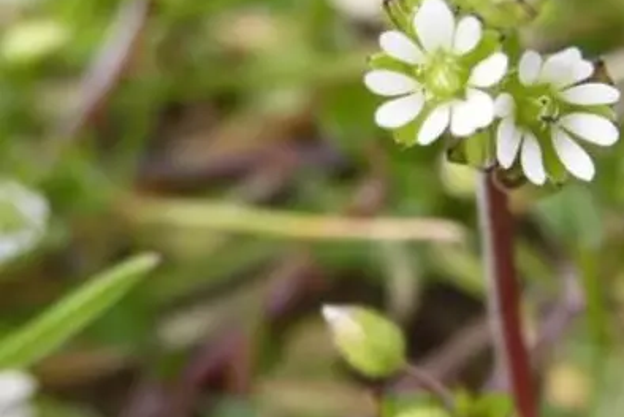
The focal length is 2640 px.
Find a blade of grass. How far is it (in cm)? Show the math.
Pixel: (284, 221)
Edges: (119, 208), (464, 237)
Span in pixels = sqrt((464 - 119)^2 + (237 - 208)^2) = 346 px
Physical span: about 2.2 cm
Distance = focal length * physical span / span in pixels = 2640 * 2.2 / 346 = 16.8 cm
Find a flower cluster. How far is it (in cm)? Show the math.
Pixel: (491, 76)
Edges: (387, 7), (612, 143)
Span in pixels = sqrt((612 - 387)^2 + (143 - 7)^2) = 263 px
Physical span: about 1.2 cm
Distance = focal length * physical span / span in pixels = 2640 * 1.2 / 263 = 12.0 cm
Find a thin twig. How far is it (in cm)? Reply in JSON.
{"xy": [106, 67], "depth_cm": 16.9}
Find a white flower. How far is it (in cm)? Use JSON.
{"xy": [436, 75], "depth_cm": 12.1}
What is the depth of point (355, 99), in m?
0.170
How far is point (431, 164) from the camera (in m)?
0.168
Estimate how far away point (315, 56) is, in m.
0.173
